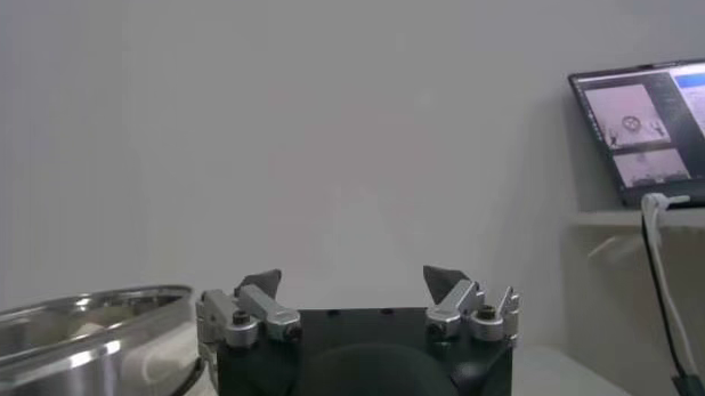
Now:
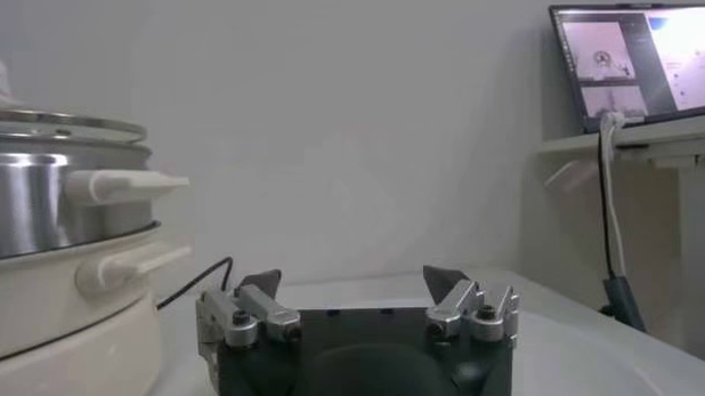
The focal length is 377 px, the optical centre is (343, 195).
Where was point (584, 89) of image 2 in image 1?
[616, 157]
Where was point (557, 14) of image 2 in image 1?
[577, 82]
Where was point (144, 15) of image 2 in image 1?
[175, 124]
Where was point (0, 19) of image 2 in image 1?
[50, 143]
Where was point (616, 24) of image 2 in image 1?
[641, 86]
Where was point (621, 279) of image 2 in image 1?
[692, 377]
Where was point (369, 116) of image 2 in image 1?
[396, 201]
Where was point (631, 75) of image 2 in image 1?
[665, 138]
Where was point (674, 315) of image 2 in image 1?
out of view
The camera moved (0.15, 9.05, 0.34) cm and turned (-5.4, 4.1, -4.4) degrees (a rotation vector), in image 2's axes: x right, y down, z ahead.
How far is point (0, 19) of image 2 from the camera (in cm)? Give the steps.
In image 1: (50, 143)
Lens distortion: small
Without the rotation = (50, 143) rotated by (5.4, -4.1, 4.4) degrees = (4, 76)
Parallax in y = 76 - 19 = 57 px
Pixels from centre = 76 - 195 = -119 px
Depth = (focal length × move down - pixels from centre × move ahead) / parallax = (377 × 9.05 - (-119) × 0.34) / 57 = (3411.85 - (-40.46)) / 57 = 3452.31 / 57 = 60.6 cm
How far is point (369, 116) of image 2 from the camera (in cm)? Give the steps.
In image 1: (396, 201)
Lens distortion: small
Without the rotation = (396, 201) rotated by (5.4, -4.1, 4.4) degrees = (370, 169)
Parallax in y = 169 - 116 = 53 px
Pixels from centre = 169 - 195 = -26 px
Depth = (focal length × move down - pixels from centre × move ahead) / parallax = (377 × 9.05 - (-26) × 0.34) / 53 = (3411.85 - (-8.84)) / 53 = 3420.69 / 53 = 64.5 cm
